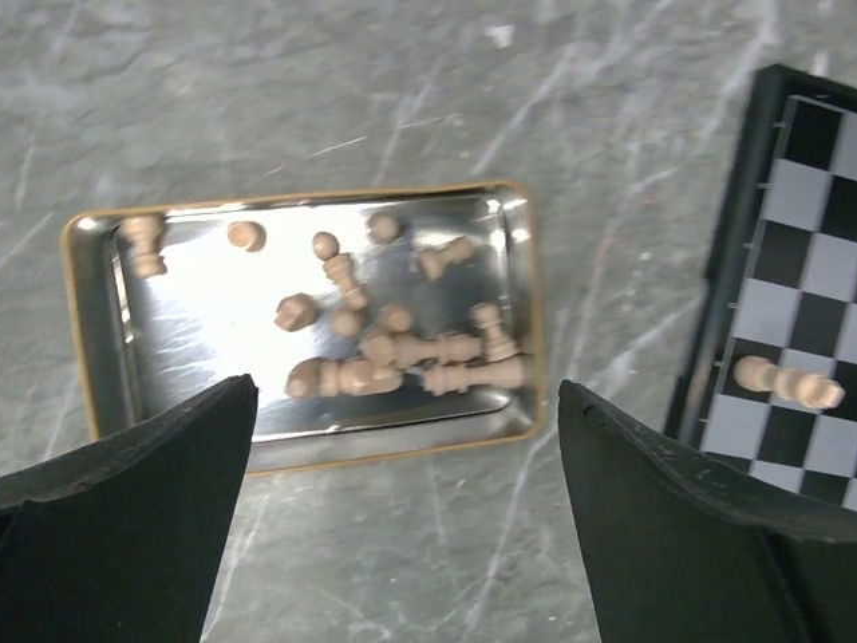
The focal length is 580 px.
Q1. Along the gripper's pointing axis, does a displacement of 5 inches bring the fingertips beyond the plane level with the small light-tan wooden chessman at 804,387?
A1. Yes.

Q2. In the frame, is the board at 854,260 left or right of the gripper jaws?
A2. Right.

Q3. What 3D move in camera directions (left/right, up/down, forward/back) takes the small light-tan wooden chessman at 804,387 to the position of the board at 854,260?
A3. 2.3 inches to the right, then 2.5 inches up, then 1.8 inches forward.

